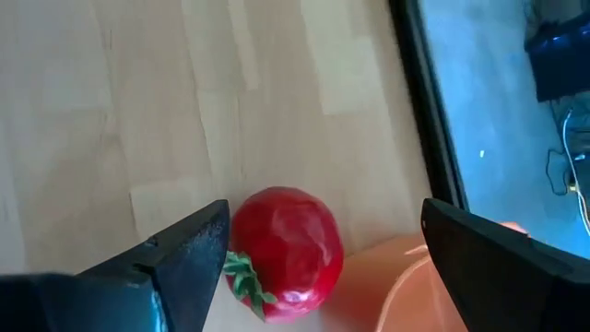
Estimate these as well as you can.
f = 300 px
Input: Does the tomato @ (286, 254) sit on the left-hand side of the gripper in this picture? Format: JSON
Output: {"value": true}
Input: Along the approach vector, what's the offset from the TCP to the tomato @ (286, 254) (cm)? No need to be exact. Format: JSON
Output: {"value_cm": 2}
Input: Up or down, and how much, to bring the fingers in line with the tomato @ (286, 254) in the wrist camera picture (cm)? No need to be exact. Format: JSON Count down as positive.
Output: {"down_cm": 3}
